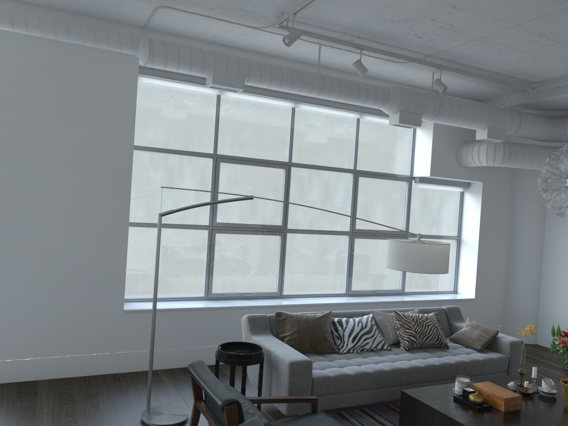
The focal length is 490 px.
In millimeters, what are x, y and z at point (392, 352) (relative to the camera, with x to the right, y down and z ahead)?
(984, 1266, 4463)

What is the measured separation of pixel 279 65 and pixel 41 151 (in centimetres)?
223

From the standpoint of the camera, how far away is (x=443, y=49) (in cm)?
463

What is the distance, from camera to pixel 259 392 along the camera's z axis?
12.4 feet

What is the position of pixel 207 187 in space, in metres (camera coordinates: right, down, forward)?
(-3.12, -1.03, 20.14)

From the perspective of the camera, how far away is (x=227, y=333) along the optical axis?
5075 millimetres

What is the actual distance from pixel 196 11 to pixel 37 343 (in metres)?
3.16

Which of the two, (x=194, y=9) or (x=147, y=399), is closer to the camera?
(x=147, y=399)

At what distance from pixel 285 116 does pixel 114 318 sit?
18464 mm

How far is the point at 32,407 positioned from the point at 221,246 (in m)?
16.8

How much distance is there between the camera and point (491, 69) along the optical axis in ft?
16.9

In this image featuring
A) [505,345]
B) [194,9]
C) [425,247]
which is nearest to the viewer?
[425,247]

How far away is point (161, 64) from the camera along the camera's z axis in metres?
4.03

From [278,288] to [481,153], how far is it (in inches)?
118

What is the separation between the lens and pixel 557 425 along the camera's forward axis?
3.06m

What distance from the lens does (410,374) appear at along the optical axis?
4049 mm

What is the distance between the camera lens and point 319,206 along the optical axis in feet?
79.5

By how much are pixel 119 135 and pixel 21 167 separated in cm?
86

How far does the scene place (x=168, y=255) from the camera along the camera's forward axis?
58.7 feet

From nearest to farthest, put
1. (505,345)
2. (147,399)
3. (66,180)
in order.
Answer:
(147,399) → (66,180) → (505,345)

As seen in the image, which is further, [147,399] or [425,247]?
[147,399]

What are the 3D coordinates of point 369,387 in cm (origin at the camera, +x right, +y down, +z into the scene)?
(68, 137, 388)
